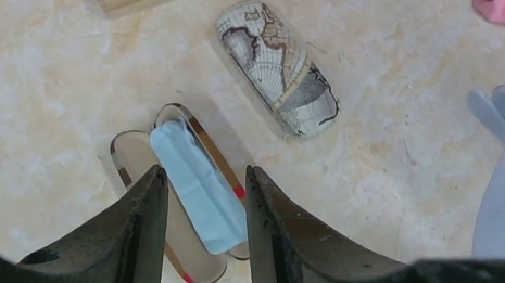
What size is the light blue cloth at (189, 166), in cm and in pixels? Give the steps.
Real size ~ 13.4 cm
Edge pixels: (165, 121), (234, 246)
Size in the image = sqrt((234 - 165)**2 + (246 - 121)**2) = 143 px
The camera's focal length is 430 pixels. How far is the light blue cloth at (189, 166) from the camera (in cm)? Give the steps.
Distance = focal length * real size / size in the image = 430 * 13.4 / 143 = 40.3 cm
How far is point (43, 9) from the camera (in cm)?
48.2
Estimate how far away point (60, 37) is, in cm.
47.1
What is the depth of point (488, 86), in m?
0.428
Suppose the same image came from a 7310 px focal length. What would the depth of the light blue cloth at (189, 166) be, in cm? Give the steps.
Distance = focal length * real size / size in the image = 7310 * 13.4 / 143 = 685.0 cm
